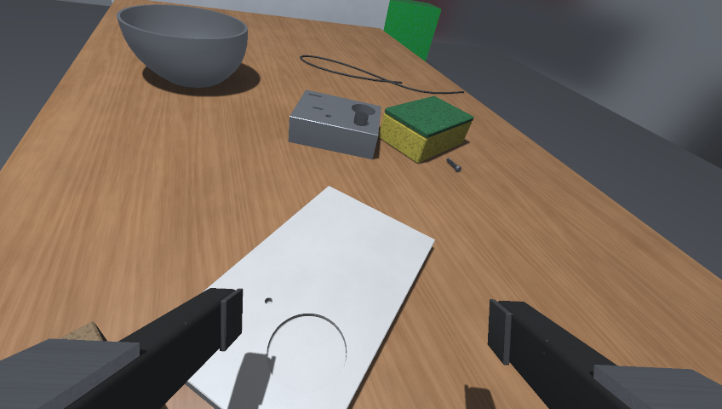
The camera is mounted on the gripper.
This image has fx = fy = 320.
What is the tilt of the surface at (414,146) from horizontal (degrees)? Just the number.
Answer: 90
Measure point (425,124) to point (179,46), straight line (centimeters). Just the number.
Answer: 28.9
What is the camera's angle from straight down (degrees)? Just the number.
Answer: 50
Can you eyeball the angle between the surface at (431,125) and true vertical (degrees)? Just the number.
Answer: 90
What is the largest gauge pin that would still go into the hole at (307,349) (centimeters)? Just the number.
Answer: 4.5
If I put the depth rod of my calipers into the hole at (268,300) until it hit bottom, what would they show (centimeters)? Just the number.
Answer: 0.4
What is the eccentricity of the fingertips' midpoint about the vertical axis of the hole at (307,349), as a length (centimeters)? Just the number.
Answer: 2.4
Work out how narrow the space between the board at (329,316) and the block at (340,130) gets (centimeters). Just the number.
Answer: 7.8
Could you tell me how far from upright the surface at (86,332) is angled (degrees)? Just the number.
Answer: 90
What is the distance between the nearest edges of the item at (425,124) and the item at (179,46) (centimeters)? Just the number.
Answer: 20.1
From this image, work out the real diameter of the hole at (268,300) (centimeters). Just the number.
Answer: 0.5
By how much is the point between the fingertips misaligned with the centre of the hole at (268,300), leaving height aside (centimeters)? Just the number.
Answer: 6.3
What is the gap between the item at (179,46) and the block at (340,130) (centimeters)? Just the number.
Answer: 9.8
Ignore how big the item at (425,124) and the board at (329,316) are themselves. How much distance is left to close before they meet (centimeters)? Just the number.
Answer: 11.9
